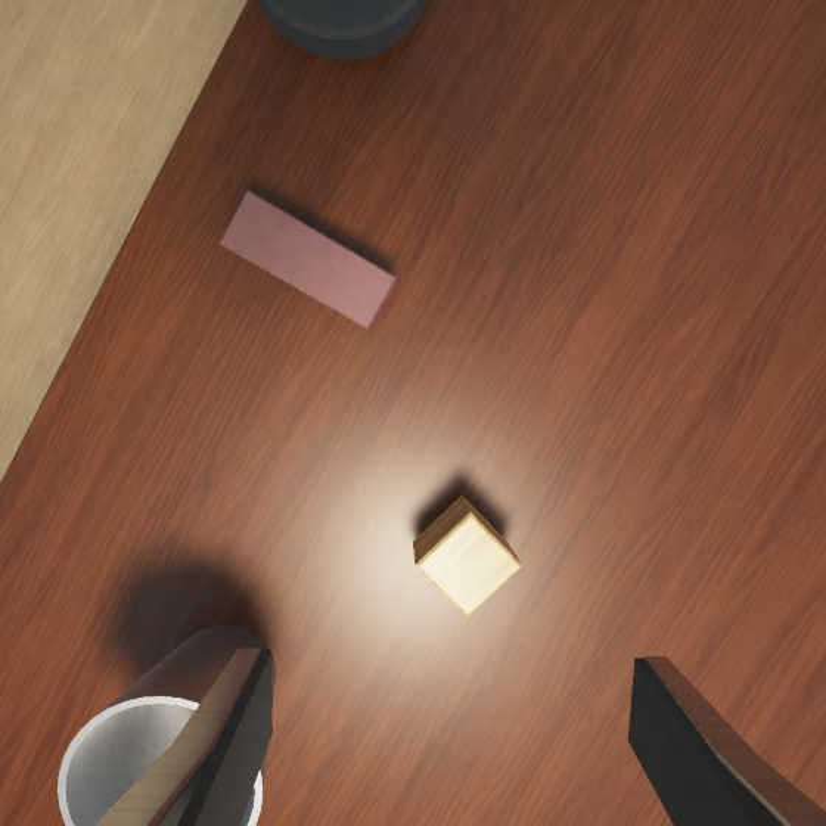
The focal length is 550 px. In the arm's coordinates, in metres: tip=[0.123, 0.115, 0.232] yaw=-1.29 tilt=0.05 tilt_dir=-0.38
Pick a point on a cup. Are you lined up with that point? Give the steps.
Cup: pixel (149, 727)
Where the gripper would land: (415, 484)
Offset right in the picture: about -0.128 m
Offset up in the picture: about -0.114 m
Picture right, in the arm's axes = (cos(yaw), sin(yaw)) = (cos(-1.29), sin(-1.29)) = (0.277, -0.961)
Picture up, in the arm's axes = (-sin(yaw), cos(yaw)) = (0.961, 0.277)
Move = offset right * picture right + offset up * picture up = -0.128 * (0.277, -0.961) + (-0.114) * (0.961, 0.277) = (-0.145, 0.091) m
Target = tip + move = (0.123, 0.115) + (-0.145, 0.091) = (-0.022, 0.206) m
Distance to move = sqrt((-0.145)^2 + 0.091^2) = 0.171 m
Lined up (within 0.02 m)? 0.171 >= 0.02, so no
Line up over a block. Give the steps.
Block: pixel (465, 556)
Where the gripper would land: (415, 484)
Offset right in the picture: about 0.023 m
Offset up in the picture: about -0.025 m
Picture right, in the arm's axes = (cos(yaw), sin(yaw)) = (cos(-1.29), sin(-1.29)) = (0.277, -0.961)
Picture up, in the arm's axes = (-sin(yaw), cos(yaw)) = (0.961, 0.277)
Move = offset right * picture right + offset up * picture up = 0.023 * (0.277, -0.961) + (-0.025) * (0.961, 0.277) = (-0.018, -0.029) m
Target = tip + move = (0.123, 0.115) + (-0.018, -0.029) = (0.105, 0.086) m
Distance to move = sqrt((-0.018)^2 + (-0.029)^2) = 0.034 m
Already lined up (within 0.02 m)? 0.034 >= 0.02, so no
